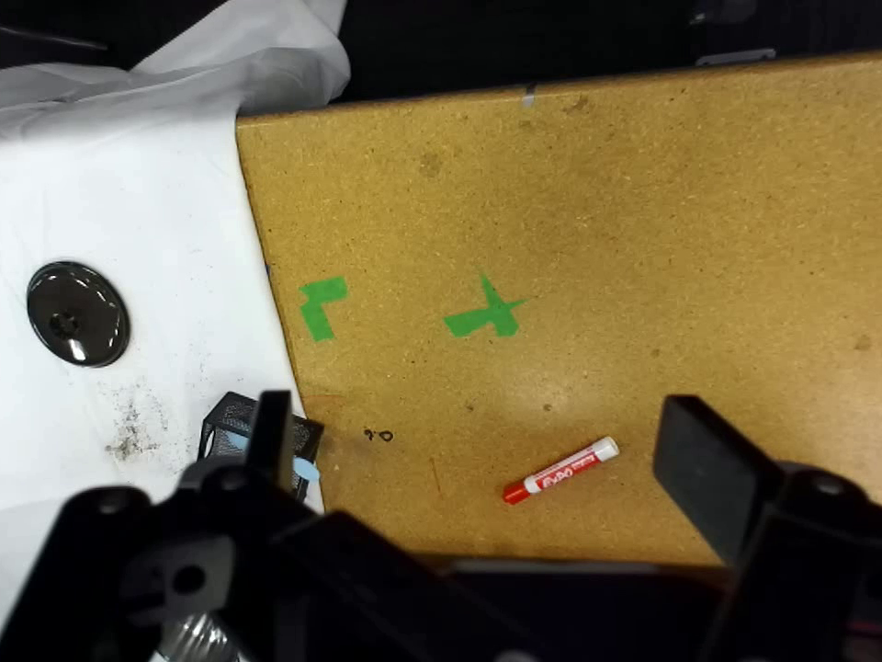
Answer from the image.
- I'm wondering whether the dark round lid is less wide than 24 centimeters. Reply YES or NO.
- YES
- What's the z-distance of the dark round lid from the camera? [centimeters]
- approx. 72.1 centimeters
